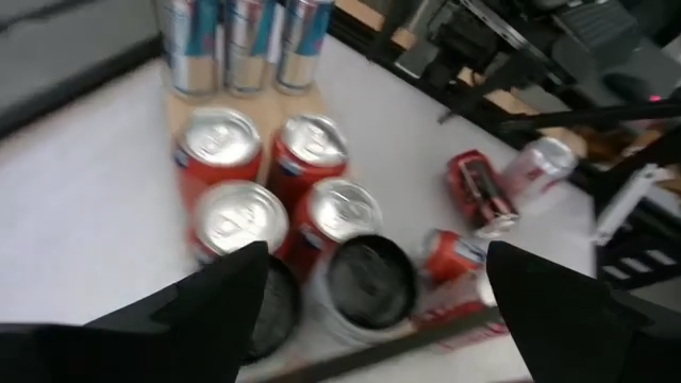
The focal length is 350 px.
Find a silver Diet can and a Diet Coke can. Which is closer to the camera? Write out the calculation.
Silver Diet can: at (296, 36), depth ≈ 39.4 cm
Diet Coke can: at (309, 143), depth ≈ 26.1 cm
Comparison: 26.1 < 39.4
Answer: Diet Coke can
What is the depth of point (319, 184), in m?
0.247
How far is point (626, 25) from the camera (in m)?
0.931
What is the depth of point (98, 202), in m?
0.352
